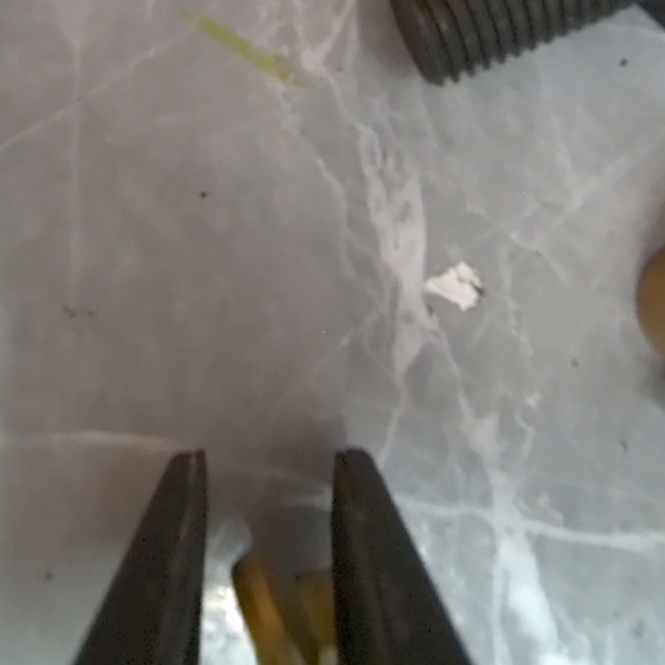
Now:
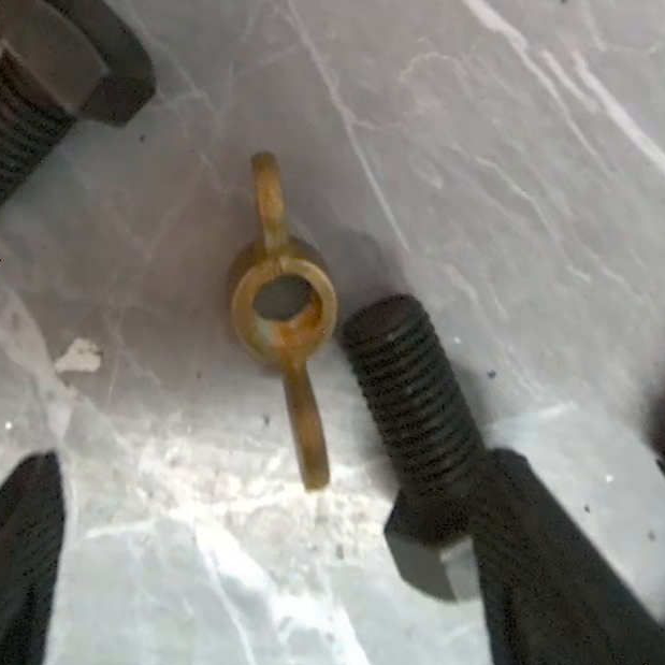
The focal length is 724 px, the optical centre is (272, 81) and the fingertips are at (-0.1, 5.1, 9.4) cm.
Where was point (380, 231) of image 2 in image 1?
out of view
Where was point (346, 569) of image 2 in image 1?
[638, 651]
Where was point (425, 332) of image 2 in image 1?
out of view
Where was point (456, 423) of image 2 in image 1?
out of view
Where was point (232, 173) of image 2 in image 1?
out of view
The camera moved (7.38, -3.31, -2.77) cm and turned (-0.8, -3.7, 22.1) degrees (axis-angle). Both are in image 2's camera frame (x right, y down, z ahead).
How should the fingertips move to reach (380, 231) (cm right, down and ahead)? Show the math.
In image 1: out of view, so can't triangulate
Depth ≈ 13.1 cm
Right of the camera ≈ 2.0 cm
Down from the camera ≈ 2.5 cm
From the fingertips = (right, down, depth) - fingertips = (2.0, 2.5, 13.1) - (-0.1, 5.1, 9.4) = (2.1, -2.6, 3.7) cm
If I closed now, would that point be between the fingertips? no
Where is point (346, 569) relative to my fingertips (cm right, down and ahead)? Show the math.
In image 1: (638, 651)
Lens distortion: small
With the camera's turn undone = (638, 651) rotated by (0.8, 3.7, -22.1) degrees = (890, 466)
Disparity in x = 890 - 346 = 544 px
Pixels from centre = 890 - 272 = 618 px
Depth = (focal length × move right - pixels from centre × move ahead) / disparity = (724 × 7.38 - 618 × (-2.77)) / 544 = (5343.12 - (-1711.86)) / 544 = 7054.98 / 544 = 13.0 cm
Right of the camera ≈ 1.3 cm
Down from the camera ≈ 8.2 cm
From the fingertips = (right, down, depth) - fingertips = (1.3, 8.2, 13.0) - (-0.1, 5.1, 9.4) = (1.4, 3.1, 3.6) cm
If I closed now, would that point be between the fingertips? no
